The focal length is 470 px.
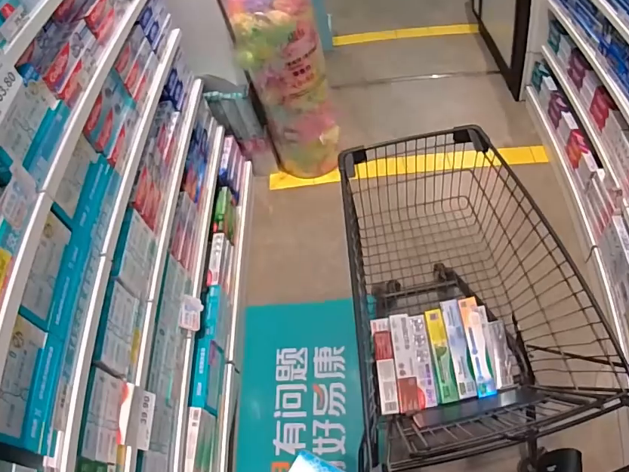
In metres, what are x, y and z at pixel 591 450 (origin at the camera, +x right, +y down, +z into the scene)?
(0.899, 0.658, 1.169)

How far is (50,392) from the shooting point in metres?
0.704

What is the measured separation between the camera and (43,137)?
2.539 ft

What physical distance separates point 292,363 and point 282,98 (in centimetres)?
98.7

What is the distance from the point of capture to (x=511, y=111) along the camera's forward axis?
85.84 inches

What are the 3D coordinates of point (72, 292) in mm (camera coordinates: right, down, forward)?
(-471, 108, 817)

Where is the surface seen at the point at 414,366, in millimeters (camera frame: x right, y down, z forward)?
(241, 304, 1053)

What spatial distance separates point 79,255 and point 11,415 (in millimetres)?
366

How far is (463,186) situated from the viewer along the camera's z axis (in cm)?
121.4

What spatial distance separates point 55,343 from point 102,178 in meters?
0.404

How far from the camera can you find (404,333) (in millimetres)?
1055

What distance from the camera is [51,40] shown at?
0.894 m

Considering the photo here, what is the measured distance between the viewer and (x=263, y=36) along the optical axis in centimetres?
147.2

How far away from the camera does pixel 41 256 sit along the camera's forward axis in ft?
2.450

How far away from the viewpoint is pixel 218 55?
1.707 meters

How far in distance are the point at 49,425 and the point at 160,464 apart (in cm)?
46.9
